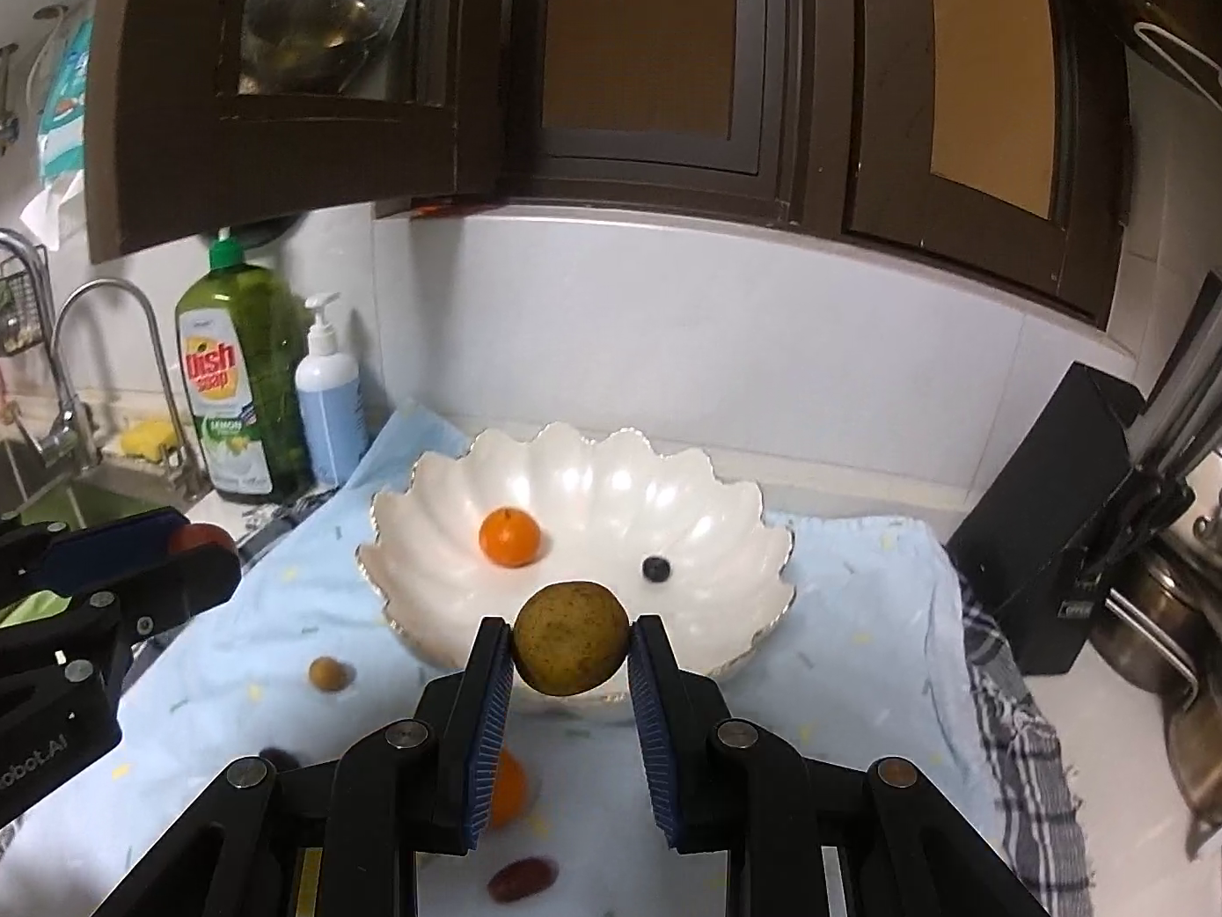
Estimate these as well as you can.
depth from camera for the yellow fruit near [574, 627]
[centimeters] Roughly 11.1 cm from the viewpoint.
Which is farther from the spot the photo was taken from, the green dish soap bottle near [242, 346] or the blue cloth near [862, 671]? That's the green dish soap bottle.
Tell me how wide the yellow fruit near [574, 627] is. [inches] About 1.0 in across.
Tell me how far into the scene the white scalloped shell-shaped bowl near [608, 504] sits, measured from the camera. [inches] 17.9 in, roughly.
